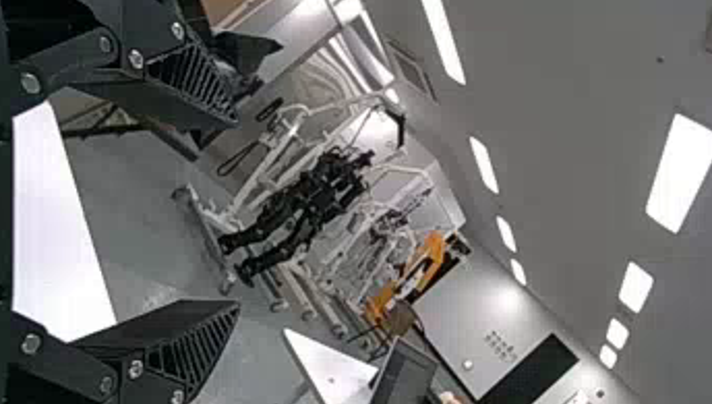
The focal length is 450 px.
Measure the straight-line distance from pixel (x=307, y=237) to pixel (x=255, y=347). In m, please. Number only.
Answer: 0.98
Measure the straight-line distance from pixel (x=669, y=32) to pixel (x=450, y=46). In m, please. Number only.
Answer: 2.35
Measure the straight-line distance from pixel (x=212, y=255) to pixel (x=156, y=177). In m, please. Number only.
Answer: 0.89
Which is the more distant of pixel (x=255, y=347) and pixel (x=450, y=46)?
Answer: pixel (x=450, y=46)
